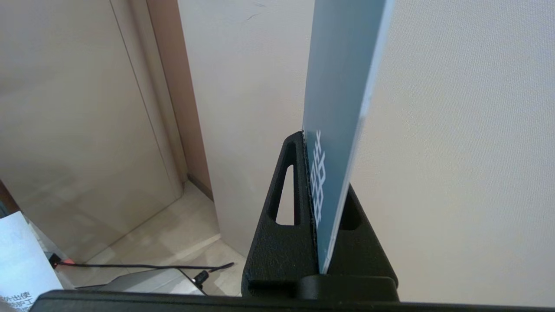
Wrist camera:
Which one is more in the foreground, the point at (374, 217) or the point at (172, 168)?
point at (374, 217)
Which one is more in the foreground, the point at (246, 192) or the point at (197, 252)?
point at (246, 192)
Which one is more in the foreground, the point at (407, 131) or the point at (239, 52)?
point at (407, 131)
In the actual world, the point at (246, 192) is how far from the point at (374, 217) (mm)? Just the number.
331
